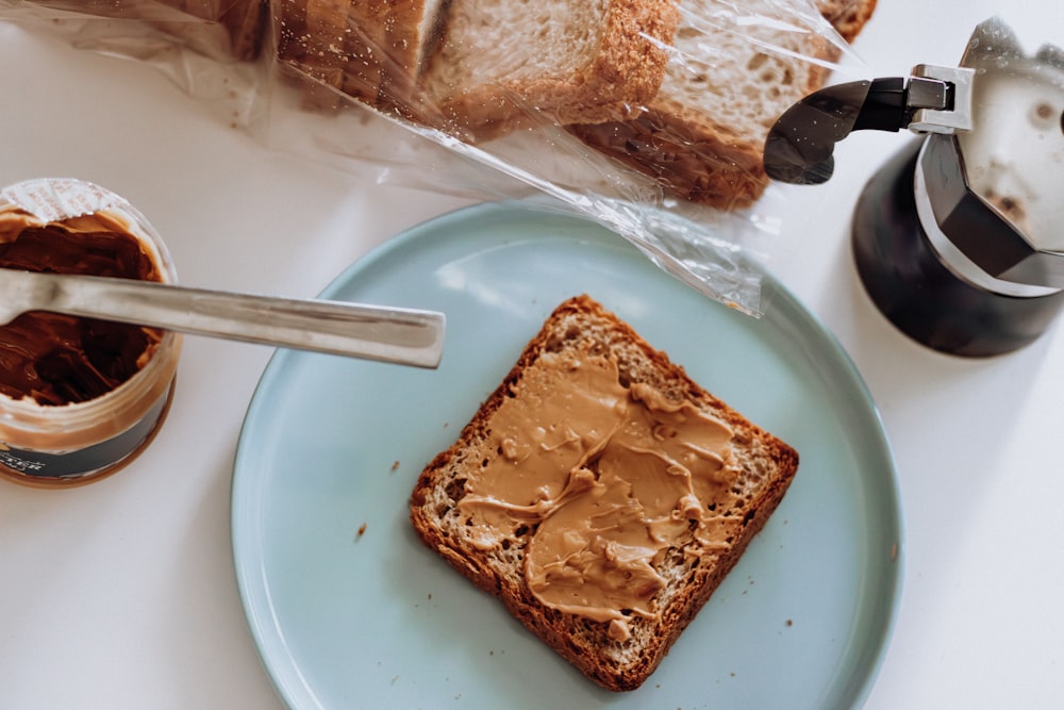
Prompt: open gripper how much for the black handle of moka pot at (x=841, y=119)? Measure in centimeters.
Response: ~1.7 centimeters

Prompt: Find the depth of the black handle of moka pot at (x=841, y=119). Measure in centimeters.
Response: ~50.0 centimeters

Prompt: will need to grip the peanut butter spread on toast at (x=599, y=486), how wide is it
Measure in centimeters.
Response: ~8.3 centimeters

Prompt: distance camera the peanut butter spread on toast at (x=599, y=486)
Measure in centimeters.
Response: ~52.3 centimeters

